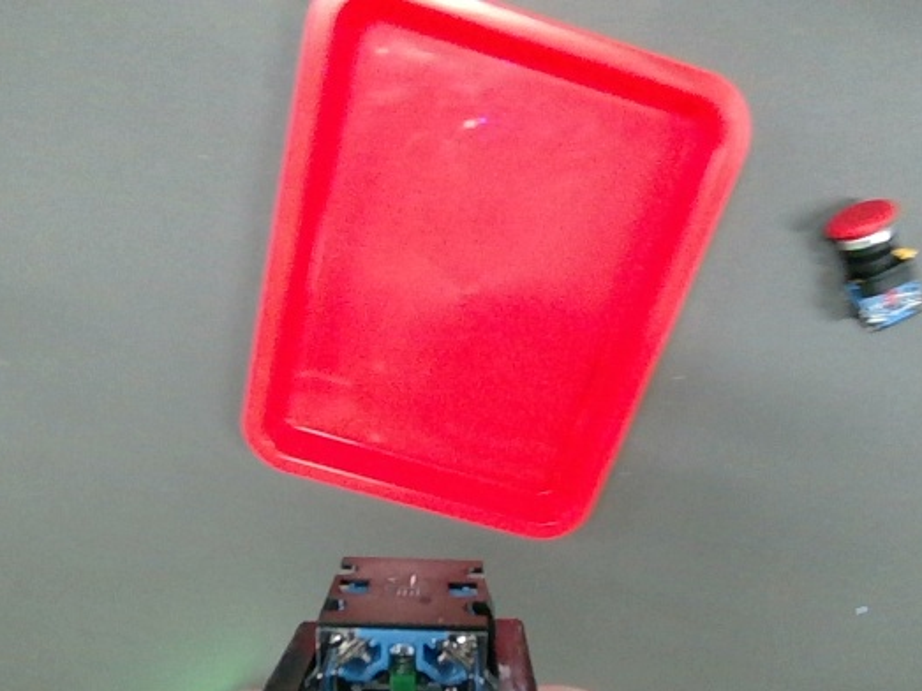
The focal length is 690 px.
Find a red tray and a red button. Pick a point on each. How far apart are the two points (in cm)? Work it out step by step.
Red tray: pixel (506, 180), depth ≈ 44.5 cm
Red button: pixel (862, 219), depth ≈ 42.4 cm
Gap across the image ≈ 22.4 cm
Depth gap = 44.5 - 42.4 = 2.1 cm
Total distance = √(gap across the image² + depth gap²) = √(22.4² + 2.1²) = 22.5 cm
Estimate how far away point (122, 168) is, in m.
0.455
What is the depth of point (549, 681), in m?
0.629
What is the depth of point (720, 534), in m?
0.553
